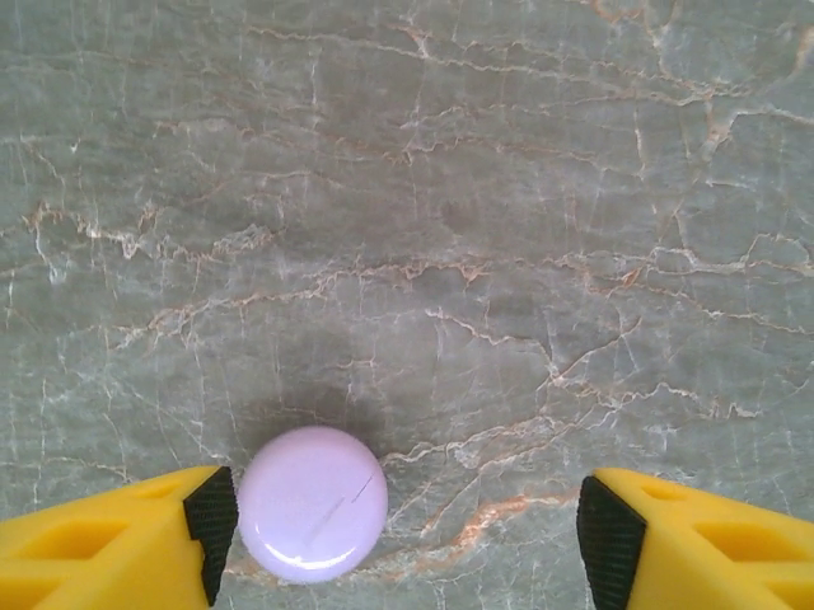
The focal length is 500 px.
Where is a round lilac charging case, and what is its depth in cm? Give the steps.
Pixel: (312, 505)
Endpoints: (312, 426), (312, 582)
Apparent size = 582 - 426 = 156 px
Physical size ~ 4.9 cm
Distance from the camera = focal length * physical size / apparent size = 500 * 4.9 / 156 = 15.7 cm
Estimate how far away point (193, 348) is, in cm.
17.7
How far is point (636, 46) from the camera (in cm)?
22.1
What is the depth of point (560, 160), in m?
0.208
